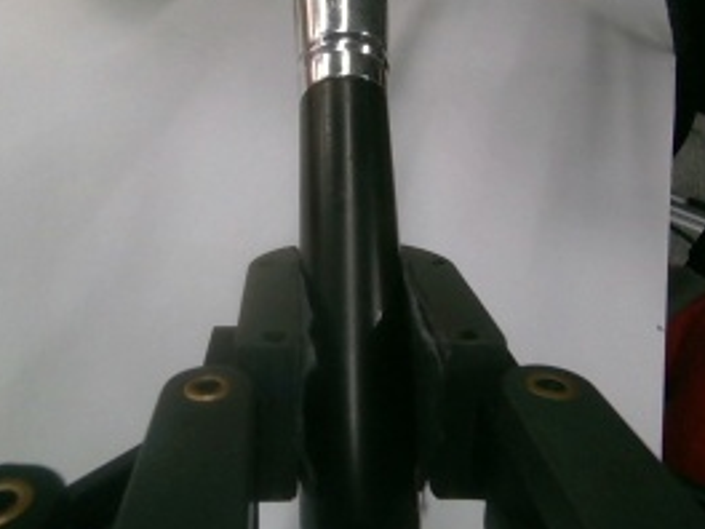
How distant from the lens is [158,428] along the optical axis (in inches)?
2.39

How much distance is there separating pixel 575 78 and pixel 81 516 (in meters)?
0.338

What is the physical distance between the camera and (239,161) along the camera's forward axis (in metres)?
0.237

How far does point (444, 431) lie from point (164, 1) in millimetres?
288

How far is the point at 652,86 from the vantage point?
0.346 m

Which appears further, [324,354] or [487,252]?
[487,252]

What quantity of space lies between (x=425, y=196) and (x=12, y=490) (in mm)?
212

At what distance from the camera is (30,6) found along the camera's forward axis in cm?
26.4

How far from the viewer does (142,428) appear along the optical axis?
16.6 cm

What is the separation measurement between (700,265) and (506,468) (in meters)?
0.551

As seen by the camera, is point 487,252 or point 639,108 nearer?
point 487,252

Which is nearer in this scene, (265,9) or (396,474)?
(396,474)

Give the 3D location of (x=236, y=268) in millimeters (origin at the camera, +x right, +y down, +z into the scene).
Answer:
(-42, 1, 206)

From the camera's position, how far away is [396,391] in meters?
0.084

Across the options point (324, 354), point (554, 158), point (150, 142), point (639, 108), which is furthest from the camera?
point (639, 108)

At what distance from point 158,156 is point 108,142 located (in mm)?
21

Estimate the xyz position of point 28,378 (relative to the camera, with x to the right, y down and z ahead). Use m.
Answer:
(-0.098, 0.034, 0.165)

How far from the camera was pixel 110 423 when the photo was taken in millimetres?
164

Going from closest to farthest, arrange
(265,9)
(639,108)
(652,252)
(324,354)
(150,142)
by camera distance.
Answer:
(324,354)
(150,142)
(652,252)
(265,9)
(639,108)

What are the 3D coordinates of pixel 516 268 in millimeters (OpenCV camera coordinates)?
(64, 2, 238)

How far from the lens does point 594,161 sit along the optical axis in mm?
292

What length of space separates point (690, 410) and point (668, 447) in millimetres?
21

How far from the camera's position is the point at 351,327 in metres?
0.086
